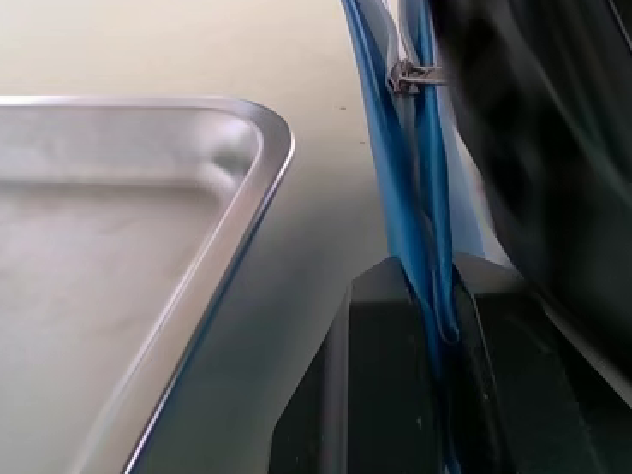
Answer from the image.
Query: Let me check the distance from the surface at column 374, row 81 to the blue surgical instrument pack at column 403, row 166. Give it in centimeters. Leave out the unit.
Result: 1.8
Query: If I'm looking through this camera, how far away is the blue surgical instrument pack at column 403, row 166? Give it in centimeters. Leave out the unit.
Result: 9.2
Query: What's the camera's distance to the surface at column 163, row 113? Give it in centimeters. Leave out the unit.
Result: 26.0
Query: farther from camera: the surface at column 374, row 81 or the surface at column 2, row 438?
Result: surface at column 2, row 438
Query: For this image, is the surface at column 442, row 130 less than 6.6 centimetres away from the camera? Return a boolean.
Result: False
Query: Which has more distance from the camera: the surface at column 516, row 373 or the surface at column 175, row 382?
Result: surface at column 175, row 382
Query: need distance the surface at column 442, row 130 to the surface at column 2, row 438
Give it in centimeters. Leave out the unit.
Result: 15.3
